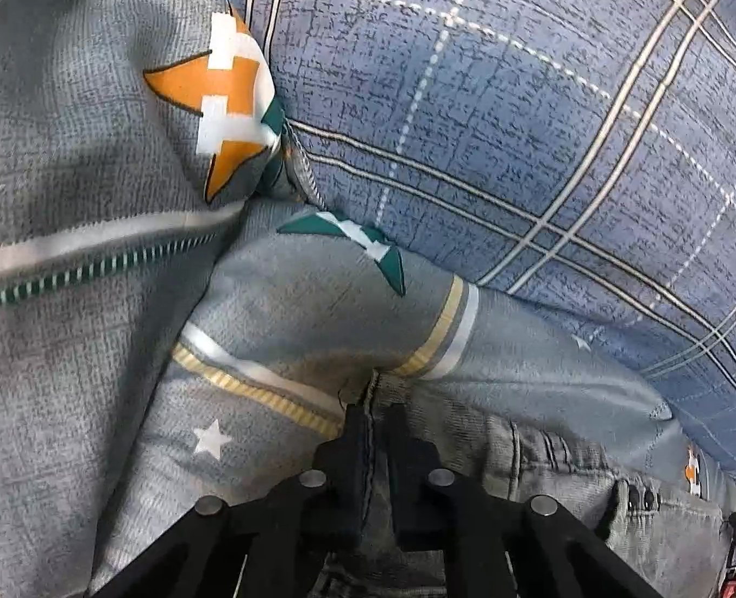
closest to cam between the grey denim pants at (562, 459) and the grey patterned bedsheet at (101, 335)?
The grey patterned bedsheet
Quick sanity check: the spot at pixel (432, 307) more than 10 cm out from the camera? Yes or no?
Yes
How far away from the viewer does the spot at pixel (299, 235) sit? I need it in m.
Around 0.157 m
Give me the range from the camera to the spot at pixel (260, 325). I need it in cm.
Around 13.0 cm
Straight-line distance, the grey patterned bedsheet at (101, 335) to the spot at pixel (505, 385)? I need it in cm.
Around 16.4 cm
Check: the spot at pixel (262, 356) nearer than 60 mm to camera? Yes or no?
No
